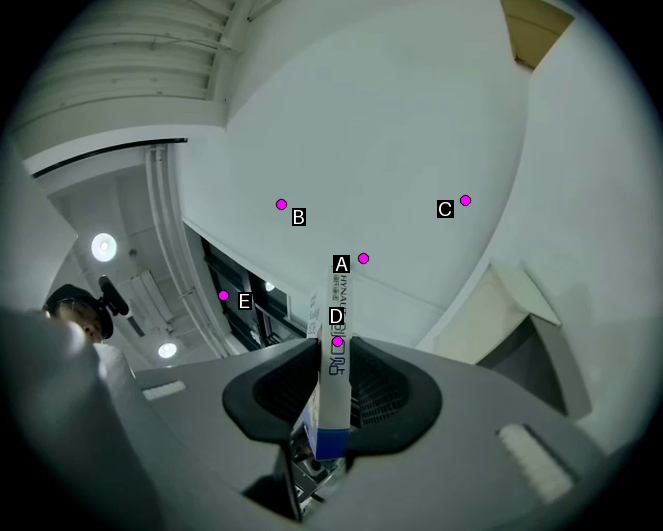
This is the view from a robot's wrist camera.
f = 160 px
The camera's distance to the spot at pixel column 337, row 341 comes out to 10 cm.
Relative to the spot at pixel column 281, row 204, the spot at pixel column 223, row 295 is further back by 263 cm.
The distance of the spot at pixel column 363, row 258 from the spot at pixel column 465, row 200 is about 46 cm.
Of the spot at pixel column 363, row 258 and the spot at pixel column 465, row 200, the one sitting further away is the spot at pixel column 363, row 258.
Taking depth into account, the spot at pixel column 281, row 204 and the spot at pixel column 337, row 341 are 86 cm apart.
